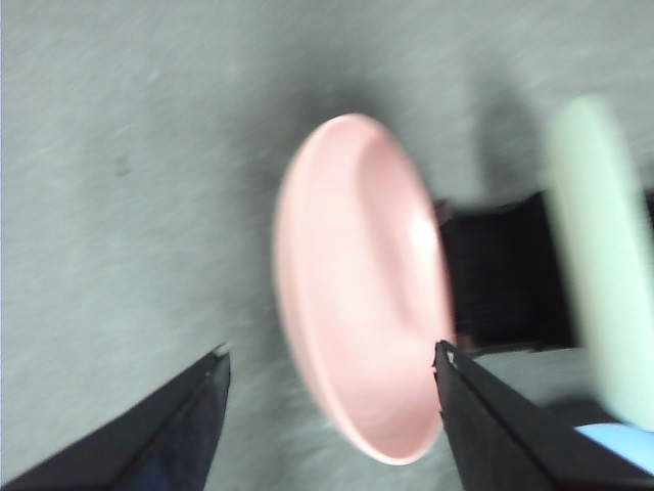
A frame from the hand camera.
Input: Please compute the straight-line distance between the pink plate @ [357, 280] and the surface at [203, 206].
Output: 151 mm
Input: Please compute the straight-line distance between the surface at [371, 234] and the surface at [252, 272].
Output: 108 mm
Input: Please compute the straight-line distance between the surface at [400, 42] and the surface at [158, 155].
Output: 232 mm
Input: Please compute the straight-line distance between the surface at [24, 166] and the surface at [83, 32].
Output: 125 mm
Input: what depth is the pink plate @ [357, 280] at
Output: 299 mm
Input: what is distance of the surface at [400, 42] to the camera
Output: 417 mm
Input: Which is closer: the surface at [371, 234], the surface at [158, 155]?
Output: The surface at [371, 234]
